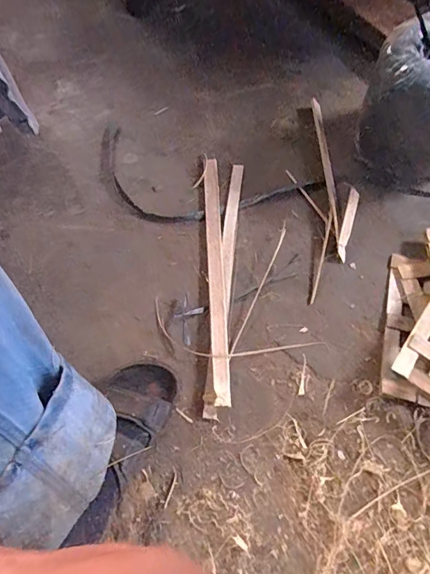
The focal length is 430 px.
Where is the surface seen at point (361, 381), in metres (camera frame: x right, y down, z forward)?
(0.202, 0.130, 0.597)

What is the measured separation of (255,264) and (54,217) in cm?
34.5

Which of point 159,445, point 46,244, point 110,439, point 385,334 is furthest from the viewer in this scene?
point 46,244

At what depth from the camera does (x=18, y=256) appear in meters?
0.69

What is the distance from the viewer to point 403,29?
613 millimetres

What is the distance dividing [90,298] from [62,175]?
24.4 centimetres

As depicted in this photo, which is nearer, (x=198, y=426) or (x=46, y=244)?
(x=198, y=426)

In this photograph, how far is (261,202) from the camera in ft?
2.34

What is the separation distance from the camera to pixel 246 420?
58.1 centimetres

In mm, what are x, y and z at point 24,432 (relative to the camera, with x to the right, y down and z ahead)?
(-157, 121, 358)

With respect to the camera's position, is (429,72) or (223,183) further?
(223,183)

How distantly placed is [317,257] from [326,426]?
0.820ft

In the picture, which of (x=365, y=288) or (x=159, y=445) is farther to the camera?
(x=365, y=288)

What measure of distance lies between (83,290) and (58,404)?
31.1cm

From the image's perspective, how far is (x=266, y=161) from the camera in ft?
2.52

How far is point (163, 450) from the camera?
22.24 inches

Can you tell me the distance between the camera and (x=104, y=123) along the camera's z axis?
80.0cm

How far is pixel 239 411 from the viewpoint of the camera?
0.59 m

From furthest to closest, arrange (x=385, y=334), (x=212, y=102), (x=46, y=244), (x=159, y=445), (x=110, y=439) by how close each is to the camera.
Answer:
1. (x=212, y=102)
2. (x=46, y=244)
3. (x=385, y=334)
4. (x=159, y=445)
5. (x=110, y=439)

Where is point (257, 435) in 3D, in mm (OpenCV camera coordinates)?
(57, 197, 575)

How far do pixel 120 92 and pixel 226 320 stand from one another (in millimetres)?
474

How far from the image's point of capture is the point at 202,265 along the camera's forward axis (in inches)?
26.36

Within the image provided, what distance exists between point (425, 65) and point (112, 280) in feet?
1.76
